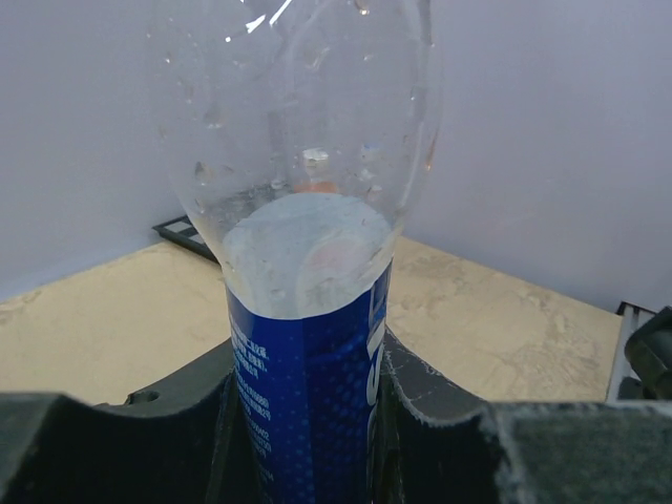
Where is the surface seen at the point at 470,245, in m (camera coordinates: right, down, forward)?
(0.237, -0.019, 0.756)

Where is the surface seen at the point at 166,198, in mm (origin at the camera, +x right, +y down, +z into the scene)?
(-327, -104, 757)

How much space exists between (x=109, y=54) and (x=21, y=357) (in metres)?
0.44

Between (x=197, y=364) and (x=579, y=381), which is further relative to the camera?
(x=579, y=381)

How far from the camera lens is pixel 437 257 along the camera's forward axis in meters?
0.75

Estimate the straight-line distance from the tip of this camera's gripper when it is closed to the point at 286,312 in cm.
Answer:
8.4

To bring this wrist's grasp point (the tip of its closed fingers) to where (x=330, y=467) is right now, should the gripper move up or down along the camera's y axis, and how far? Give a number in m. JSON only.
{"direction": "down", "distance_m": 0.018}

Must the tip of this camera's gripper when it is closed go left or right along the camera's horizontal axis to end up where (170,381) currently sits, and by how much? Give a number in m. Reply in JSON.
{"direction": "left", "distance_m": 0.028}

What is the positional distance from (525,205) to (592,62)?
22.2cm

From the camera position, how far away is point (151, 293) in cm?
59.5

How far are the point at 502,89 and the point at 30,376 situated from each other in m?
0.73

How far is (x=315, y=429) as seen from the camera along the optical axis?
3.00 inches

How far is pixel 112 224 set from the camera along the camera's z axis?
689mm

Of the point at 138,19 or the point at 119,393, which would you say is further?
the point at 138,19

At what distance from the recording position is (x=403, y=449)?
0.218 ft

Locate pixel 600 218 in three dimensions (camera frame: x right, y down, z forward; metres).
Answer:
(0.393, -0.056, 0.620)

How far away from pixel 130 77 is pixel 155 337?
41.6 centimetres

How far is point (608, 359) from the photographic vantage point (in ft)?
1.75

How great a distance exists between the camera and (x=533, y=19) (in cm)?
57.2

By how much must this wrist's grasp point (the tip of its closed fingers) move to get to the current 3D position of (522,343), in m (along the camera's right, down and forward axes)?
(0.252, 0.096, 0.405)

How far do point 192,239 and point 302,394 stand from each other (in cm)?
68.7

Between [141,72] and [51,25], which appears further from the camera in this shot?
[141,72]

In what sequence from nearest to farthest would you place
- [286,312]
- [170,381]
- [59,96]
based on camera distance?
1. [286,312]
2. [170,381]
3. [59,96]

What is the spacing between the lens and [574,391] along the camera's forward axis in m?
0.48

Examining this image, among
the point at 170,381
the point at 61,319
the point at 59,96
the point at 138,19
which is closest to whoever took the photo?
the point at 170,381

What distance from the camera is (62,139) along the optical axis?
0.59 meters

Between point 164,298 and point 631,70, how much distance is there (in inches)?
27.88
